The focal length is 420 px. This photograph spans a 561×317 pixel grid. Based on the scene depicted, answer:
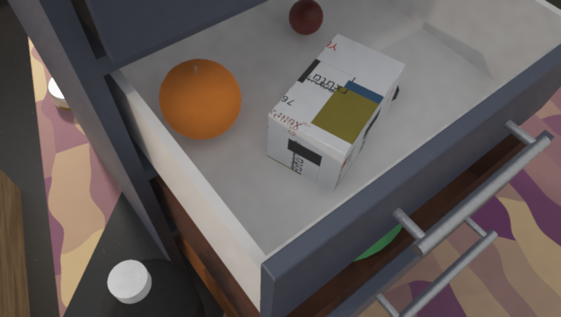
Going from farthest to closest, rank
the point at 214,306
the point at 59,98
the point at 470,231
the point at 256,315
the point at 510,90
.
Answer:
the point at 59,98, the point at 470,231, the point at 214,306, the point at 256,315, the point at 510,90

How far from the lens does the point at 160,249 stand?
0.664 metres

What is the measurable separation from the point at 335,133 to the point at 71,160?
57.4cm

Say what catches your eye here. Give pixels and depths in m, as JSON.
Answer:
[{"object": "box", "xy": [332, 111], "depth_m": 0.356}, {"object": "ball", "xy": [305, 16], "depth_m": 0.470}]

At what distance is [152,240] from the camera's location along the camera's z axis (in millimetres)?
671

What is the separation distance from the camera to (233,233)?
25.7 cm

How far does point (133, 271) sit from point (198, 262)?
209 mm

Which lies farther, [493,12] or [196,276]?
[196,276]

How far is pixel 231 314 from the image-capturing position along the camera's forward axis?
1.746 ft

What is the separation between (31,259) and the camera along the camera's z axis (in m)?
1.251

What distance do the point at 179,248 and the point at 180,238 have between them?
0.332ft

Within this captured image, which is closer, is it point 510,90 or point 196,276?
point 510,90

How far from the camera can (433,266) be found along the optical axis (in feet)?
2.197

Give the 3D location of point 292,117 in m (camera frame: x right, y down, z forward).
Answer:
(0.010, -0.034, 0.350)

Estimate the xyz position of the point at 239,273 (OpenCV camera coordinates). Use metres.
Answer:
(-0.030, 0.084, 0.310)

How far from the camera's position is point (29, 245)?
4.179ft

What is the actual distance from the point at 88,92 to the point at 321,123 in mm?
175

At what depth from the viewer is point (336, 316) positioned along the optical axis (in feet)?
1.143
